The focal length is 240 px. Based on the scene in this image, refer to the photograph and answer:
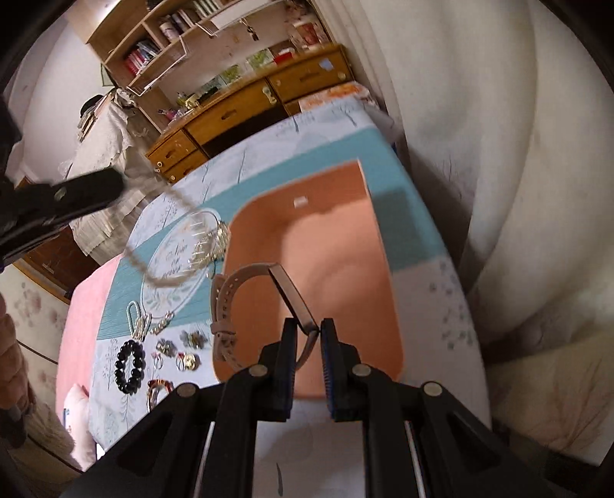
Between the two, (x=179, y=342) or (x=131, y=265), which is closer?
(x=179, y=342)

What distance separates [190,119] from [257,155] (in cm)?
87.0

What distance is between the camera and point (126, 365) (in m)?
0.262

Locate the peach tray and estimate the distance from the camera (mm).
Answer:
[338,230], 214 mm

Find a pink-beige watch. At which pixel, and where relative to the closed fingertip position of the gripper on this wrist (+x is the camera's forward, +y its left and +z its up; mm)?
[225, 303], offset (0, 49, 14)

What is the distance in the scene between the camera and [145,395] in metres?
0.216

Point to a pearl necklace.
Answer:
(138, 322)

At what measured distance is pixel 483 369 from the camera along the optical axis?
11.0cm

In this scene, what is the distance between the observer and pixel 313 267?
205 millimetres

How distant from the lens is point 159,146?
3.216 ft

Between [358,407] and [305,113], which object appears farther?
[305,113]

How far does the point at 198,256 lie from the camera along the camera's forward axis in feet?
0.979

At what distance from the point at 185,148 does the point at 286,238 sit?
1160 millimetres

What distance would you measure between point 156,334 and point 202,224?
181 millimetres

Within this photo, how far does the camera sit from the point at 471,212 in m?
0.341

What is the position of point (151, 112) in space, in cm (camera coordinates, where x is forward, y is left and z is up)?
(101.0, 99.7, 96.8)

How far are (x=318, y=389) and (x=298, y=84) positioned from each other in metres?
1.056

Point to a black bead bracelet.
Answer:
(131,362)

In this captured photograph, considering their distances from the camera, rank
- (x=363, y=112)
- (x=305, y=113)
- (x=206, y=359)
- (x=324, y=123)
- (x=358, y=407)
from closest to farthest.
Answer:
1. (x=358, y=407)
2. (x=206, y=359)
3. (x=363, y=112)
4. (x=324, y=123)
5. (x=305, y=113)

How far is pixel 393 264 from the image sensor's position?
0.176 m

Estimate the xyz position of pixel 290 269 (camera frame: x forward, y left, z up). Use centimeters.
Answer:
(21.5, 1.6, -0.5)
